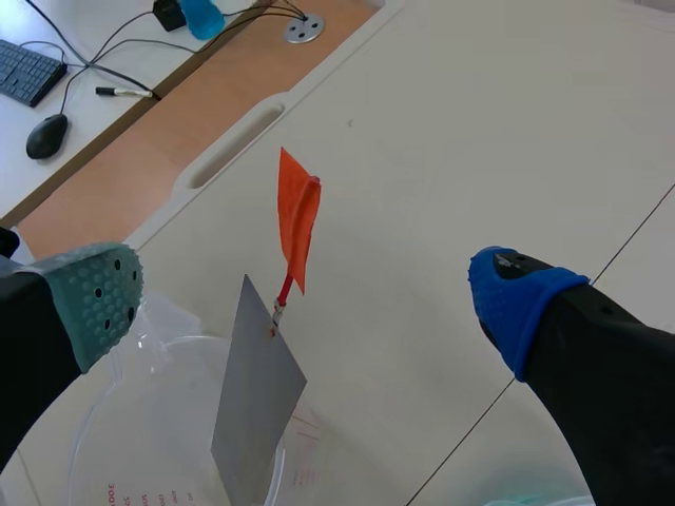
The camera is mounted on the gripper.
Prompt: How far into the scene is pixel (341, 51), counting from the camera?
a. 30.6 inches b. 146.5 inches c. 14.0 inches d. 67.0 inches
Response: c

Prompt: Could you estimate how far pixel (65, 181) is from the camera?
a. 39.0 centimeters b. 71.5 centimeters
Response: b

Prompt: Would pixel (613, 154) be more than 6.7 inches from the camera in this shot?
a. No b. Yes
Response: b

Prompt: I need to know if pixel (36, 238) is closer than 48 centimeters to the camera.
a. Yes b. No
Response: b

